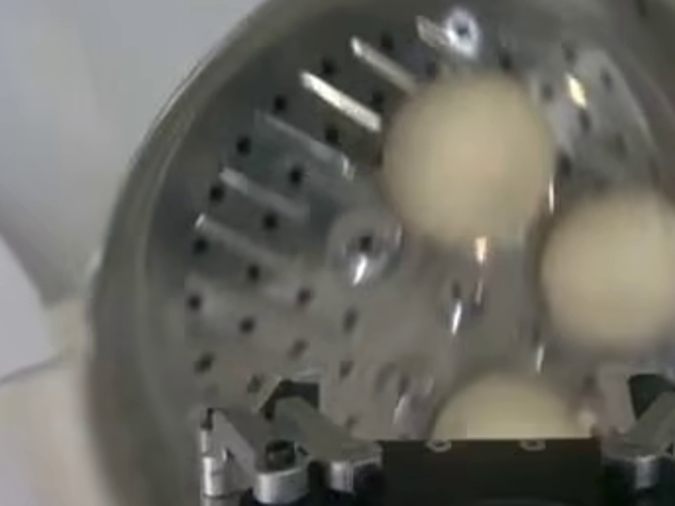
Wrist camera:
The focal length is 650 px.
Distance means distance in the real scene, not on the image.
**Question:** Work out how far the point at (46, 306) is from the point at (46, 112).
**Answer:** roughly 11.0 cm

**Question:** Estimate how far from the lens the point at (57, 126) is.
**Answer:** roughly 38.6 cm

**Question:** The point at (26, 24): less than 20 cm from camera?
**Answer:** no

